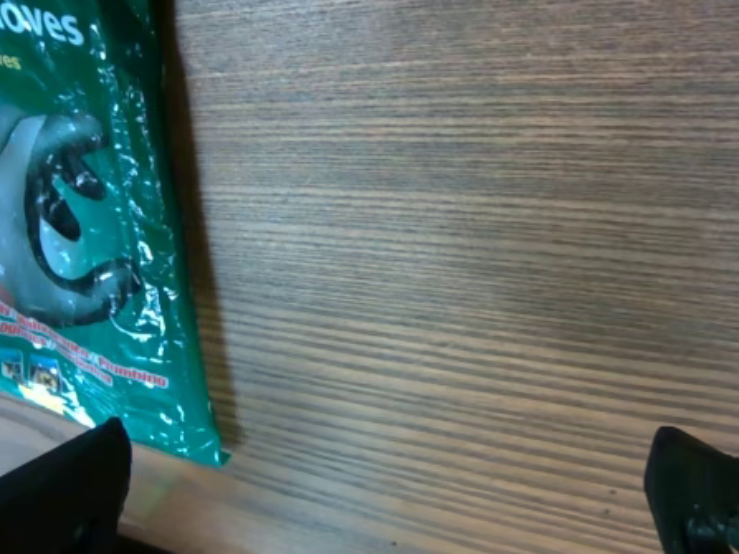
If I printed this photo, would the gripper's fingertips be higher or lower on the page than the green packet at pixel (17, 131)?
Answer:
In the photo, the gripper's fingertips appear lower than the green packet at pixel (17, 131).
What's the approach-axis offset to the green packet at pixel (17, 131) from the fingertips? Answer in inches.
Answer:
Estimated 3.5 inches.
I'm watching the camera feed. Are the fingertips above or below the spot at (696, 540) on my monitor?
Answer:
In the picture, the fingertips are above the spot at (696, 540).
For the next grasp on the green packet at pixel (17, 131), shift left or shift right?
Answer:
Looks like left.
